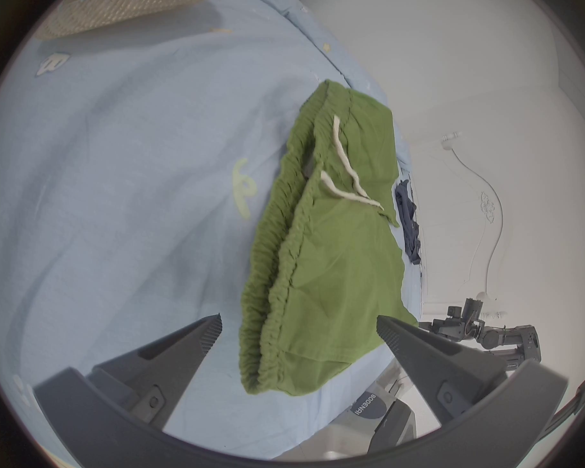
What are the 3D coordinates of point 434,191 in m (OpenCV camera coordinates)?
(1.076, -0.330, 0.993)

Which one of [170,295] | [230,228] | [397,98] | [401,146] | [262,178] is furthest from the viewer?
[397,98]

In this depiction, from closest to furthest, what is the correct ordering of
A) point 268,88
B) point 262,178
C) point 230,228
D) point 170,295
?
point 170,295 → point 230,228 → point 262,178 → point 268,88

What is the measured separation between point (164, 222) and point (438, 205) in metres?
1.450

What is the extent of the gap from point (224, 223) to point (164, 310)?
0.069 m

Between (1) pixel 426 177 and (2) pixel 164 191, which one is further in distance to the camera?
(1) pixel 426 177

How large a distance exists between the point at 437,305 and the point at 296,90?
1.299 metres

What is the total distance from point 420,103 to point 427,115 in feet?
0.479

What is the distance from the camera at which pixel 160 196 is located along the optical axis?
0.279ft

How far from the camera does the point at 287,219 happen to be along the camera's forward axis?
5.09 inches

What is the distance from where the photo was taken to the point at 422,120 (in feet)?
3.965

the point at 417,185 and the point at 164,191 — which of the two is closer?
the point at 164,191

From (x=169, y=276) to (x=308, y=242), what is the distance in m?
0.105

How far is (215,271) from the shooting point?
0.104 meters

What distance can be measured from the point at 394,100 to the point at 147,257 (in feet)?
6.934

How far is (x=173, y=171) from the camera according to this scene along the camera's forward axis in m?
0.092

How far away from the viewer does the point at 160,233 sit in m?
0.084

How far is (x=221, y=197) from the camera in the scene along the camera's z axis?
11.4 cm

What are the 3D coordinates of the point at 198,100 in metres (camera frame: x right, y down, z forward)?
(-0.078, -0.110, 0.104)

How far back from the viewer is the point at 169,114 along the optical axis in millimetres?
88

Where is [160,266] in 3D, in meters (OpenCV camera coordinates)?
(-0.077, 0.019, 0.081)

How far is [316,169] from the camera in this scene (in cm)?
13.2
